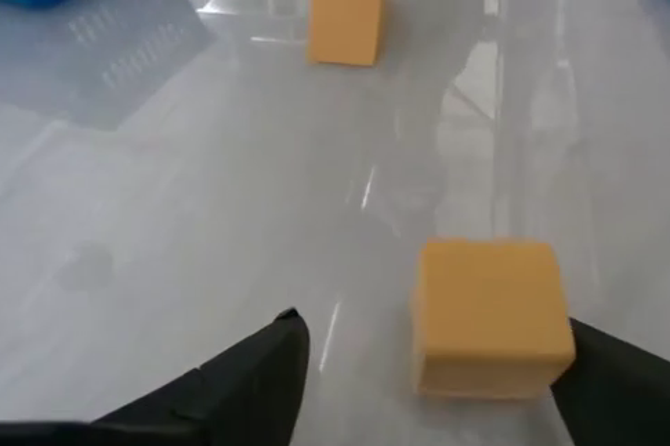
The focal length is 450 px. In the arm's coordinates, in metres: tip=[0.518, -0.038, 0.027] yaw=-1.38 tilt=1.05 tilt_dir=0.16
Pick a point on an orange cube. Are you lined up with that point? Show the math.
Orange cube: at (485, 316)
Going straight down, the gripper lands at: (428, 330)
Error right in the picture ~ 0.009 m
Error up in the picture ~ -0.008 m, after correcting for the viewing angle (in raw pixels, the point is above the landing spot)
Picture right, in the arm's axes = (cos(yaw), sin(yaw)) = (cos(-1.38), sin(-1.38)) = (0.190, -0.982)
Picture up, in the arm's axes = (-sin(yaw), cos(yaw)) = (0.982, 0.190)
Move = error right * picture right + error up * picture up = 0.009 * (0.190, -0.982) + (-0.008) * (0.982, 0.190) = (-0.006, -0.010) m
New position = tip + move = (0.518, -0.038) + (-0.006, -0.010) = (0.512, -0.048) m
Distance to move = sqrt((-0.006)**2 + (-0.010)**2) = 0.012 m
Lined up (within 0.02 m)? 0.012 < 0.02, so yes
